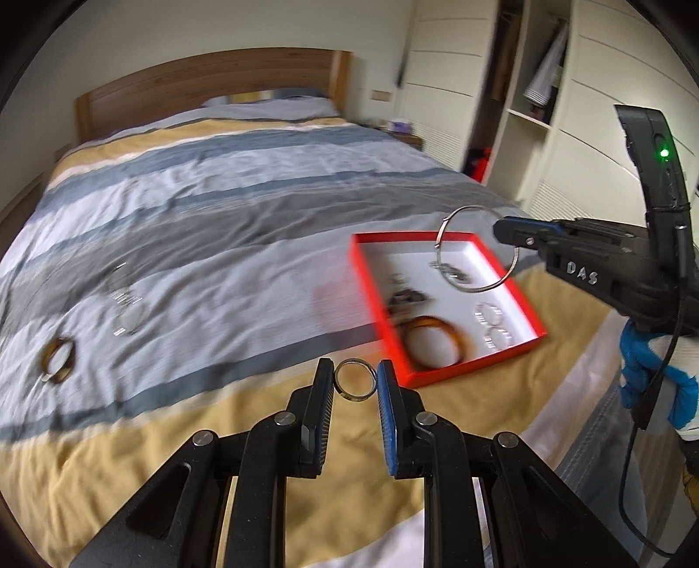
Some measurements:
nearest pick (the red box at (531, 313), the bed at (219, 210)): The red box
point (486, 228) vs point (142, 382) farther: Point (486, 228)
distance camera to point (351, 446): 19.8 cm
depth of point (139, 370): 20.5 cm
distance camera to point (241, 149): 75.7 cm
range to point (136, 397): 18.6 cm
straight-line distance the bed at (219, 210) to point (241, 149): 47.9 cm
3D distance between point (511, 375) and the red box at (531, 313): 9.4 cm
